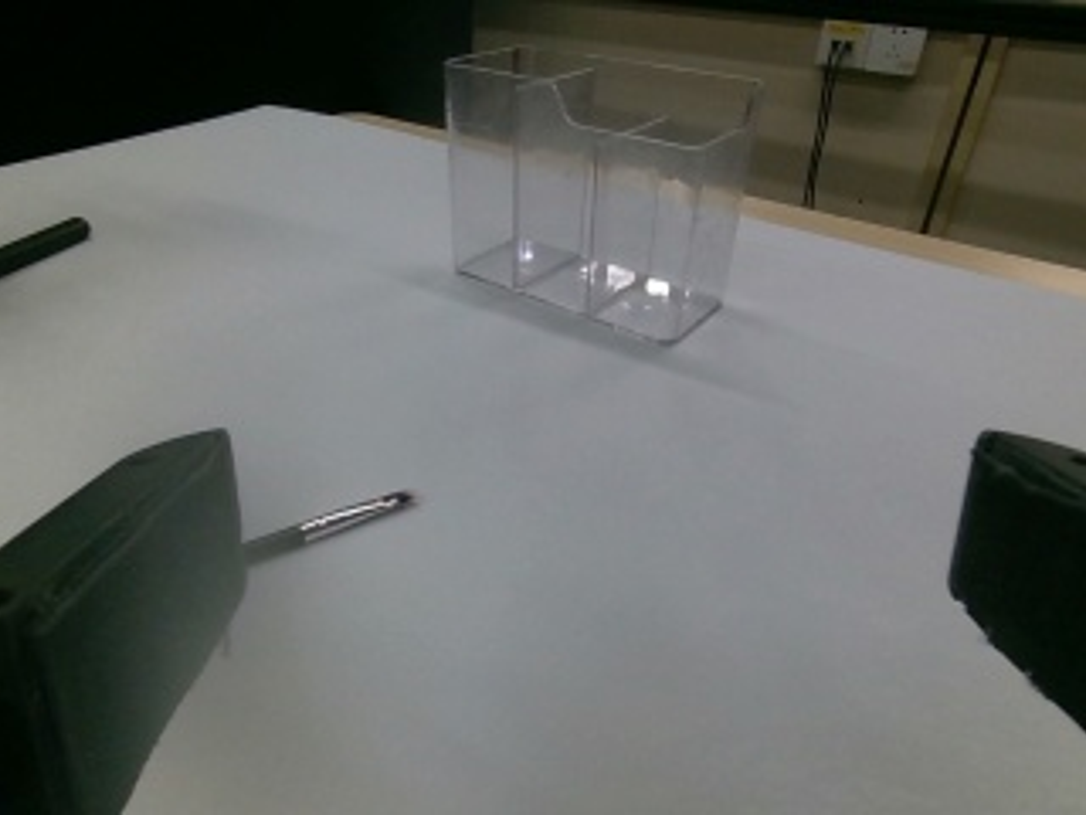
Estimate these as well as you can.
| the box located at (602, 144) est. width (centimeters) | 13 |
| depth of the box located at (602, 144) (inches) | 11 |
